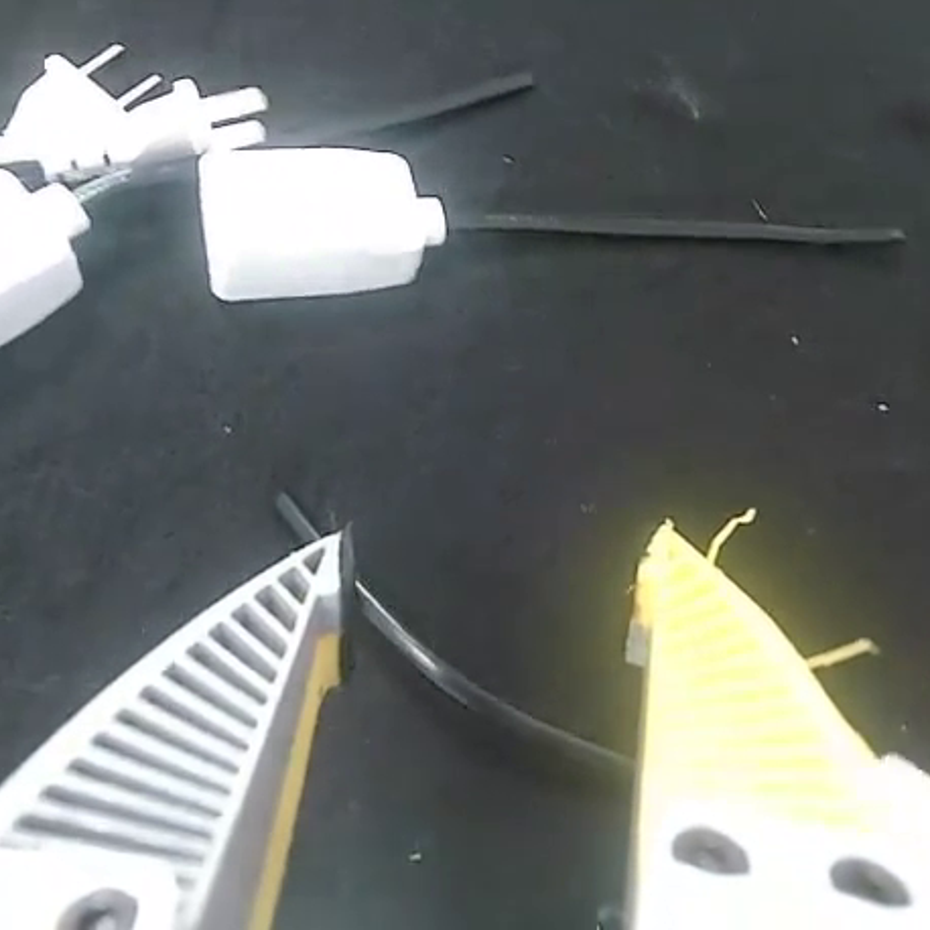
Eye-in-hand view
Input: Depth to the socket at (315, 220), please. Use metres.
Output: 0.218 metres.
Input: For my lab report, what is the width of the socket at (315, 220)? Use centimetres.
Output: 3.6 centimetres.
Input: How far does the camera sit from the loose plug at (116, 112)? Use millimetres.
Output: 227 millimetres.
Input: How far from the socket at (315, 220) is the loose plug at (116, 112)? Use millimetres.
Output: 58 millimetres.
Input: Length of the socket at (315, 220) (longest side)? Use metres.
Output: 0.058 metres.
